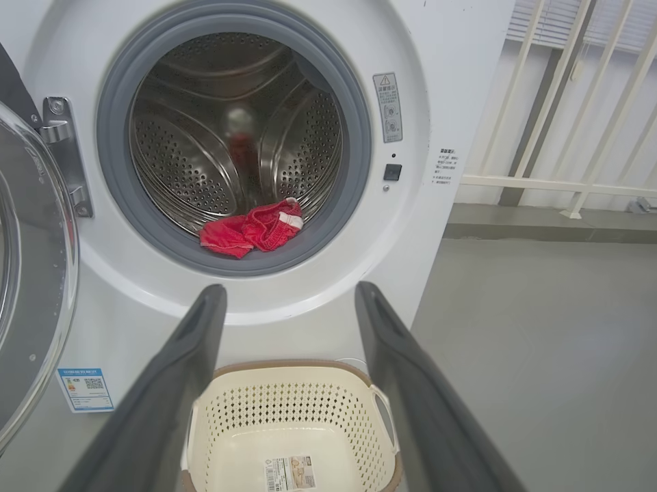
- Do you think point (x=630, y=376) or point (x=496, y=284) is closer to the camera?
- point (x=630, y=376)
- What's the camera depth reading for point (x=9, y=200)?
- about 9.6 inches
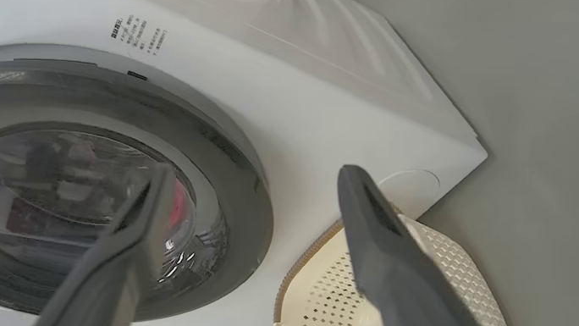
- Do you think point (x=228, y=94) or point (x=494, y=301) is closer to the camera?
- point (x=228, y=94)
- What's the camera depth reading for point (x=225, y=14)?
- about 17.0 inches
